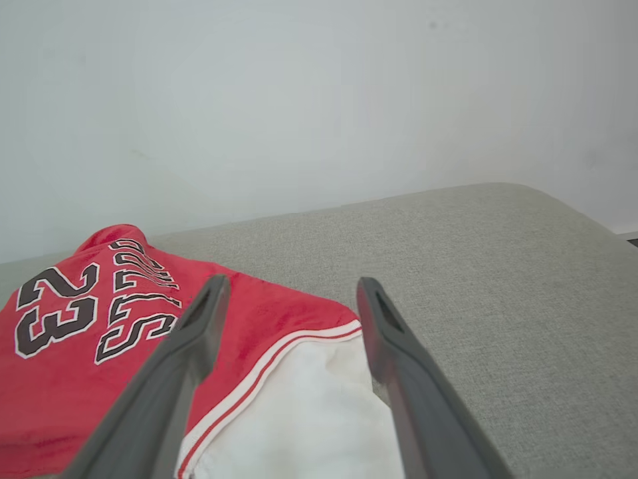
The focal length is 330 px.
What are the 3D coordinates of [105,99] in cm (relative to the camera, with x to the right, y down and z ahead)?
(-34.7, -22.8, 50.0)

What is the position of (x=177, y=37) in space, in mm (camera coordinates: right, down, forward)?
(-212, -303, 468)

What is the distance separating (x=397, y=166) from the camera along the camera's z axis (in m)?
0.63

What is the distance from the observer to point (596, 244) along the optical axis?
0.34 meters

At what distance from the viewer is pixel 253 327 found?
241 millimetres

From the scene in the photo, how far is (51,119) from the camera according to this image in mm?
505

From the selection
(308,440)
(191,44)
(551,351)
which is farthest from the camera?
(191,44)

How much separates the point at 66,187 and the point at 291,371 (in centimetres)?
60.6

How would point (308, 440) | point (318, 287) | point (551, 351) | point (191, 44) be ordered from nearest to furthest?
point (308, 440) → point (551, 351) → point (318, 287) → point (191, 44)

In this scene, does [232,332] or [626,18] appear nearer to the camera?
[232,332]

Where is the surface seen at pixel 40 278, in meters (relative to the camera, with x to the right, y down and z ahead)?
(-0.254, 0.036, 0.275)

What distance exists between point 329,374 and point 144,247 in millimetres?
244

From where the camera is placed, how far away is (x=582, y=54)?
553mm

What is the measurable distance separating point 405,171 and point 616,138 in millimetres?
419

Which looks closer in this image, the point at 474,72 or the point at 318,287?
the point at 318,287

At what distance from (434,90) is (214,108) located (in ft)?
1.21

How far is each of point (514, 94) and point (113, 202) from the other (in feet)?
2.48

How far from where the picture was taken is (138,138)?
541mm

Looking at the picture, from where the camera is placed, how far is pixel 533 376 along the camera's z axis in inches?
8.47

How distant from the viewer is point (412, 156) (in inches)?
24.37

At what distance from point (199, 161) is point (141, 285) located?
14.28 inches

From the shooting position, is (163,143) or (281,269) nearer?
(281,269)

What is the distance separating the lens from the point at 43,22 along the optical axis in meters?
0.43
